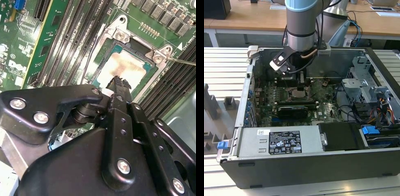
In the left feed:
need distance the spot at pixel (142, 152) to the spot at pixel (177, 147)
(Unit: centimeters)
3.1 cm.

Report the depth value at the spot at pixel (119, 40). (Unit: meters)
0.156 m.

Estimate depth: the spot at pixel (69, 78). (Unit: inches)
7.3 in.

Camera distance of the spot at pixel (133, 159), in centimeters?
6.7 cm.

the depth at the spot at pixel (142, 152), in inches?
3.3 in.

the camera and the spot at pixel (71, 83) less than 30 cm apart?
Yes.

